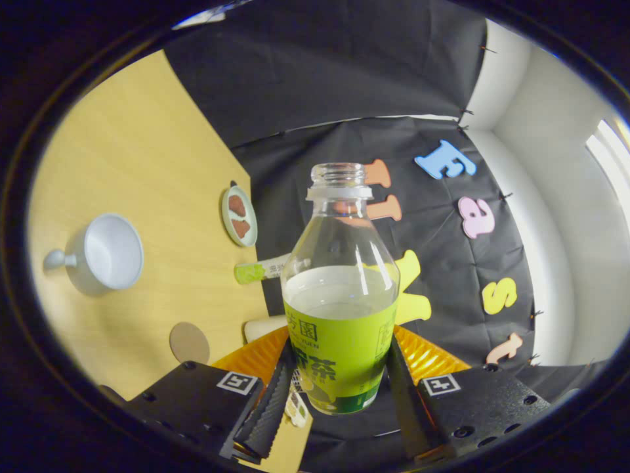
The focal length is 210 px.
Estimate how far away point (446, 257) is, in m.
0.829
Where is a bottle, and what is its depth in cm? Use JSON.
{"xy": [339, 278], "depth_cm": 9.3}
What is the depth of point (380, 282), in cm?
9.8
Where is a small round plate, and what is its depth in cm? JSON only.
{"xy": [228, 215], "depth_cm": 57.0}
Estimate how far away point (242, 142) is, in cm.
83.8
